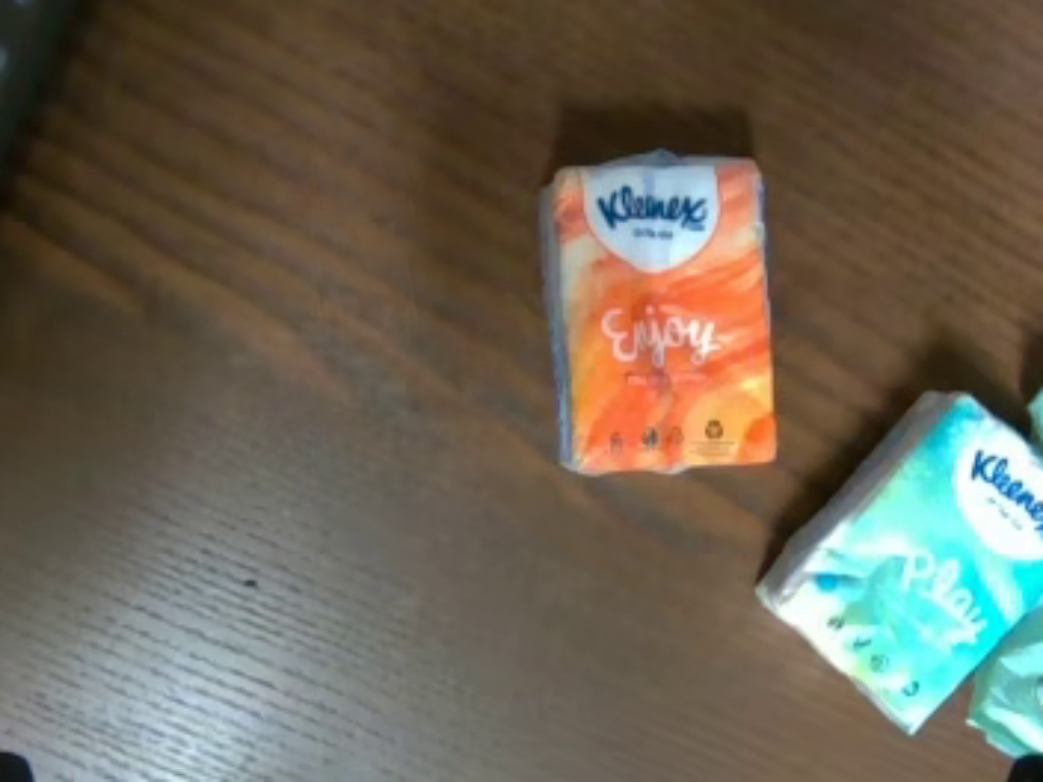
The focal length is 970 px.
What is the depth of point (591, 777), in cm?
27.2
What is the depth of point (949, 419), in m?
0.239
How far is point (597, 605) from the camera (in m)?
0.267
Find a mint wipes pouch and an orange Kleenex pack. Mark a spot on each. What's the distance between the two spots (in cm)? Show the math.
Mint wipes pouch: at (952, 528), depth ≈ 23.8 cm
Orange Kleenex pack: at (656, 217), depth ≈ 23.0 cm
Gap across the image ≈ 10.6 cm
Depth gap = 23.8 − 23.0 = 0.8 cm
Distance = √(gap across the image² + depth gap²) = √(10.6² + 0.8²) = 10.6 cm
